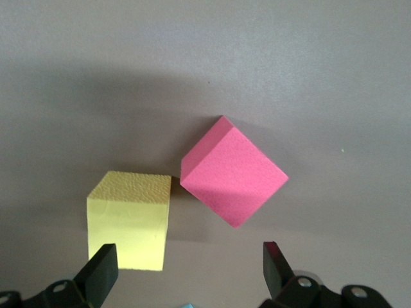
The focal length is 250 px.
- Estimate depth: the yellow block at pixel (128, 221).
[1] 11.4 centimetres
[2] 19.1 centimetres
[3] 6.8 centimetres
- 2
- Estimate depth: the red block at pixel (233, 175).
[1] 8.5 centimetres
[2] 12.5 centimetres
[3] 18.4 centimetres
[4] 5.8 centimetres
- 3
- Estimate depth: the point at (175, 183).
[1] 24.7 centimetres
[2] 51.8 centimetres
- 1
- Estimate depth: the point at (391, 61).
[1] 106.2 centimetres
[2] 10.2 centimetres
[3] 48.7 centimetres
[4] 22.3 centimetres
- 4
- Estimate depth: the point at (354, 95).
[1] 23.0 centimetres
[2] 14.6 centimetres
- 1
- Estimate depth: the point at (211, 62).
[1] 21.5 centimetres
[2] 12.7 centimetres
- 1
